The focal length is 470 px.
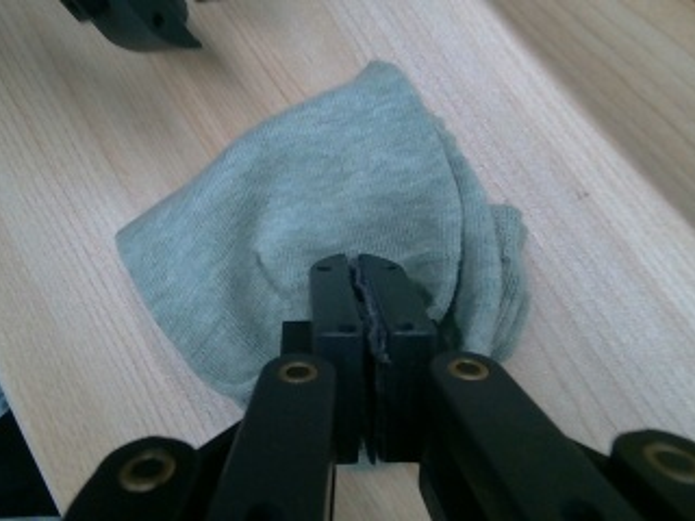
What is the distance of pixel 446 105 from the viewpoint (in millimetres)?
133

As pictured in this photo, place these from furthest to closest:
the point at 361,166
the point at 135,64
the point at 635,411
the point at 135,64 > the point at 635,411 > the point at 361,166

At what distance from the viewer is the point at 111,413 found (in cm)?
11.9

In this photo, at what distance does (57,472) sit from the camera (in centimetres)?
11.6

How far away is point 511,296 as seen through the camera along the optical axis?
0.348 ft

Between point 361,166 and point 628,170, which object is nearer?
point 361,166

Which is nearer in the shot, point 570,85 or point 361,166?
point 361,166

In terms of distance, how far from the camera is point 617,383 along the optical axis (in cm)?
11.9

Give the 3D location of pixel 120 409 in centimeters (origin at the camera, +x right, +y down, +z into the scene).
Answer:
(-6.0, 3.9, 11.9)

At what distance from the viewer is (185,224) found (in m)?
0.095

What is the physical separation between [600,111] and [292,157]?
8.9 centimetres

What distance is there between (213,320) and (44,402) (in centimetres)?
6.5

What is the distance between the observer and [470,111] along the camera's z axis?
0.436 ft

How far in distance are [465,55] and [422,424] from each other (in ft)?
0.357

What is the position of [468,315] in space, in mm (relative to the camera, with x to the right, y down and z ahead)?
(24, 11, 99)

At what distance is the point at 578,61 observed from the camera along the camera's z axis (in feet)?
0.442

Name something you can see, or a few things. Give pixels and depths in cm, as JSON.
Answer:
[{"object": "grey sock", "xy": [331, 229], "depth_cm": 9.6}]

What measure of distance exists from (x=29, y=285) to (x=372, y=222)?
0.327 ft
